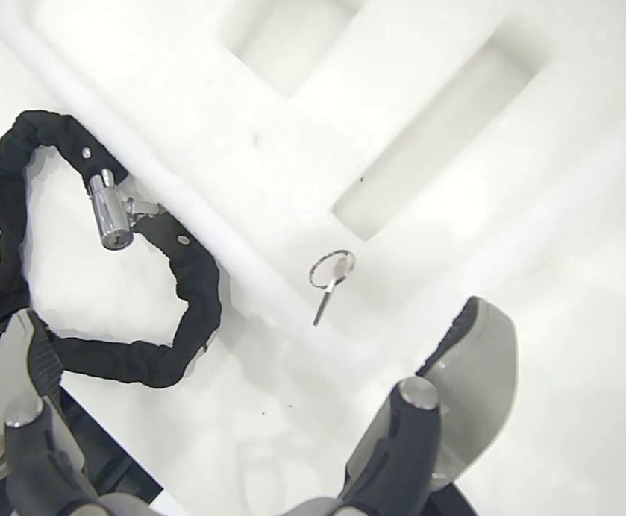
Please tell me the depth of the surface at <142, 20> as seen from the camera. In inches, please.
6.9
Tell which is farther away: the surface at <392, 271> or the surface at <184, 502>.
surface at <184, 502>
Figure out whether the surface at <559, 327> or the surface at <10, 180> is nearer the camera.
surface at <559, 327>
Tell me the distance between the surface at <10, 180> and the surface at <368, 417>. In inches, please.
11.8
